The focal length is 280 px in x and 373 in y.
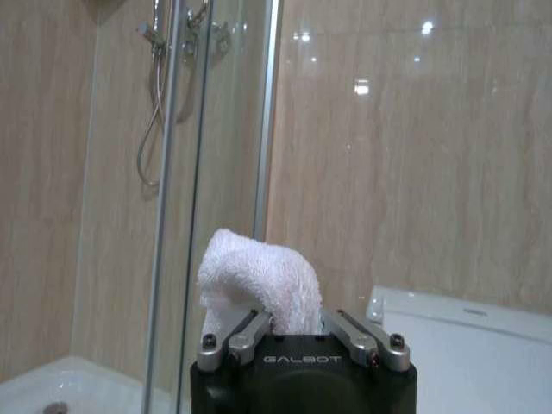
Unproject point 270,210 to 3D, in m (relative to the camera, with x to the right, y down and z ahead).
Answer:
(-0.031, -0.010, 0.942)

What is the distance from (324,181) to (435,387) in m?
0.558

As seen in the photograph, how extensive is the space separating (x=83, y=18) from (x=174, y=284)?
3.633 ft

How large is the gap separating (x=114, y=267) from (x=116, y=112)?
47.8cm

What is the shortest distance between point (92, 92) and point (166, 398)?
3.499 feet

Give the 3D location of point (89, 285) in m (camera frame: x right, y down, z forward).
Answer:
(-0.766, 0.215, 1.110)

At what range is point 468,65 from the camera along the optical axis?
80.1cm

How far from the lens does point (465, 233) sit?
2.551 ft

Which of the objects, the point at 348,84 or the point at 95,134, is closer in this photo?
the point at 348,84

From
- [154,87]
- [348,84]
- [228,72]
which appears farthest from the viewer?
[154,87]

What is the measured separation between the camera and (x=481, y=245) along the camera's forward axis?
0.764m

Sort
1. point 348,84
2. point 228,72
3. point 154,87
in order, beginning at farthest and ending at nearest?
point 154,87 → point 348,84 → point 228,72

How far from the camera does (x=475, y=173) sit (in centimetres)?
78.0

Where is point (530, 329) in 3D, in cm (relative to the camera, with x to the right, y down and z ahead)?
(47.5, 16.4, 52.5)

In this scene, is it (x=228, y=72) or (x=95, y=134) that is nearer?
(x=228, y=72)

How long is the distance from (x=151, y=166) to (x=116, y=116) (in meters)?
0.257

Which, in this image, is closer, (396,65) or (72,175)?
(396,65)

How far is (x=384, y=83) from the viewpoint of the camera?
86.6cm

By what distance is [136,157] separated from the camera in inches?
43.01

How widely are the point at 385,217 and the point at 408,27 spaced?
448mm

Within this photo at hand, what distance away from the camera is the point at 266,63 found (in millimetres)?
944

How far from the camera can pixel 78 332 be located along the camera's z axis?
1114mm

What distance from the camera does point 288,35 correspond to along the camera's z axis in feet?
3.151
